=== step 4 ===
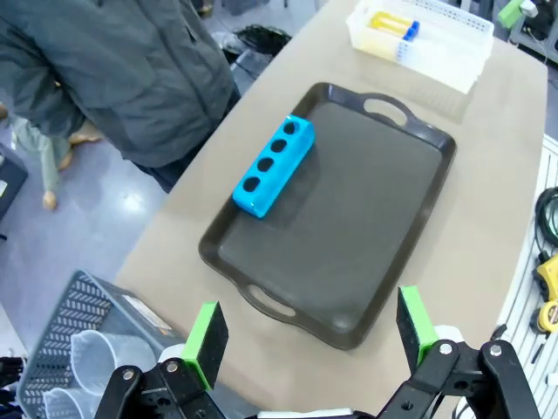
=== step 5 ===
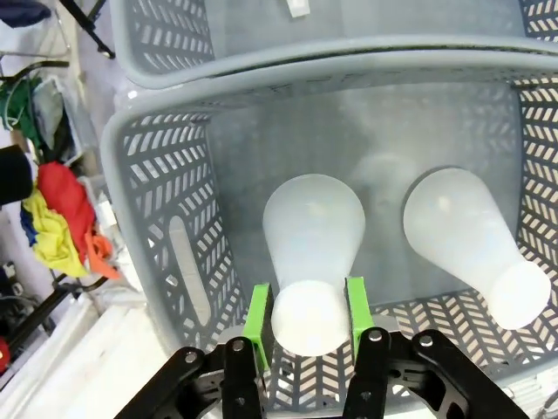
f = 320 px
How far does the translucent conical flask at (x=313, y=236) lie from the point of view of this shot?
187 mm

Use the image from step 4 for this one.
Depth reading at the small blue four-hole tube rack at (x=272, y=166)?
477 mm

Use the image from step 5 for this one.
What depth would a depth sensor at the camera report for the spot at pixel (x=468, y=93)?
219 mm

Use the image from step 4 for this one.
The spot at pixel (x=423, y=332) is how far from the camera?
96 mm

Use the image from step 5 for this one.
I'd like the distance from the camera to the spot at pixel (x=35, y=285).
1527 mm

